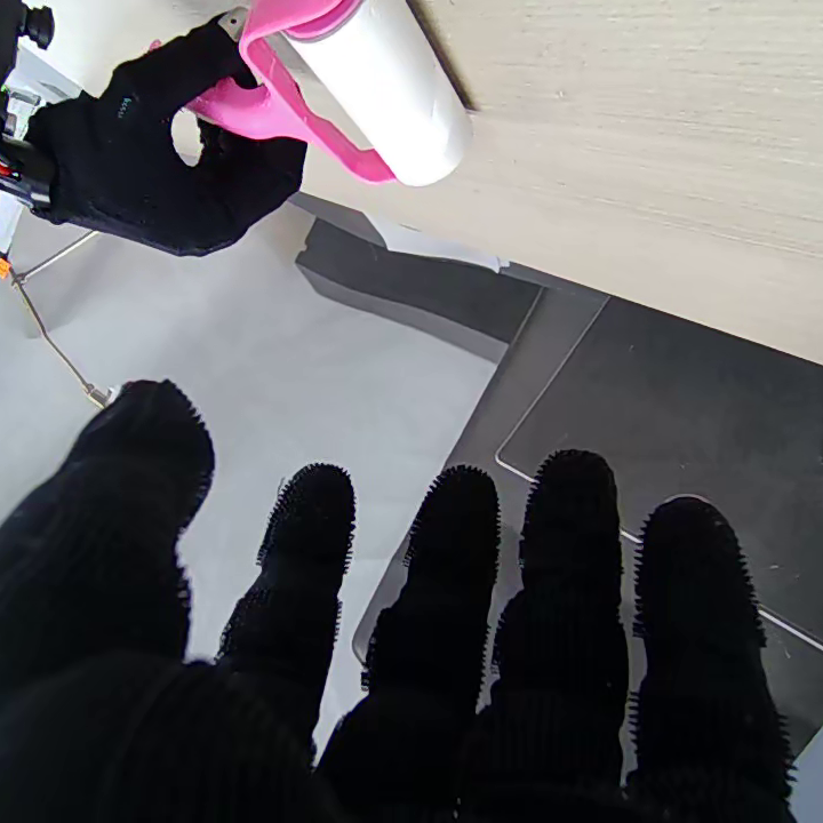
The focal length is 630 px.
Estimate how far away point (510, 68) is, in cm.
24.9
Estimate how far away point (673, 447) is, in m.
0.466
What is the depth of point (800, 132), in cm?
19.6
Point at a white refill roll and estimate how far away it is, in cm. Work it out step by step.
Pixel: (375, 64)
Opposite edges: (351, 117), (436, 57)
Size in pixels = sqrt((436 - 351)^2 + (117 - 57)^2) = 104 px
Physical size: about 4.2 cm
Depth = focal length * physical size / size in pixels = 630 * 4.2 / 104 = 25.4 cm
